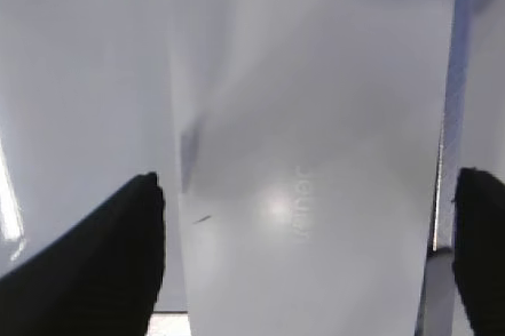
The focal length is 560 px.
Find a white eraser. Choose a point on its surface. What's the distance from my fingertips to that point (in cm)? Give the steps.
Where the fingertips would meet: at (306, 207), depth ~ 12.1 cm
White eraser: at (309, 124), depth ~ 12.8 cm
Forward = object depth - fingertip depth = 12.8 - 12.1 = 0.7 cm
Right of the fingertips ~ 0.1 cm
Down from the fingertips ~ -1.8 cm
Total distance = sqrt(forward**2 + right**2 + down**2) = sqrt(0.7**2 + 0.1**2 + (-1.8)**2) = 1.9 cm
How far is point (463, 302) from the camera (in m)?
0.12
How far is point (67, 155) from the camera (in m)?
0.17
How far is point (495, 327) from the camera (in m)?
0.10
